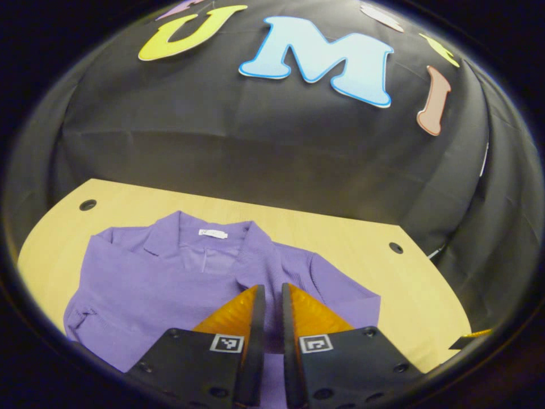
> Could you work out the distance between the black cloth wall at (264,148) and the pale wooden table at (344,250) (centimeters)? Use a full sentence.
The pale wooden table at (344,250) lies at a distance from the black cloth wall at (264,148) of about 33.1 centimeters.
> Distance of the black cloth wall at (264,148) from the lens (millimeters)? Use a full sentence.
From the viewpoint of this photo, the black cloth wall at (264,148) is 413 millimeters away.
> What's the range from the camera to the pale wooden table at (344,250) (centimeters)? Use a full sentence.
The camera is separated from the pale wooden table at (344,250) by 38.9 centimeters.
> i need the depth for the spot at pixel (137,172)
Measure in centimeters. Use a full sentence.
The distance from the camera to the spot at pixel (137,172) is 44.9 centimeters.
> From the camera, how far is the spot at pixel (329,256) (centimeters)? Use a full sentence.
In camera coordinates, the spot at pixel (329,256) has a depth of 36.0 centimeters.
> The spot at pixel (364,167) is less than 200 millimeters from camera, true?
No
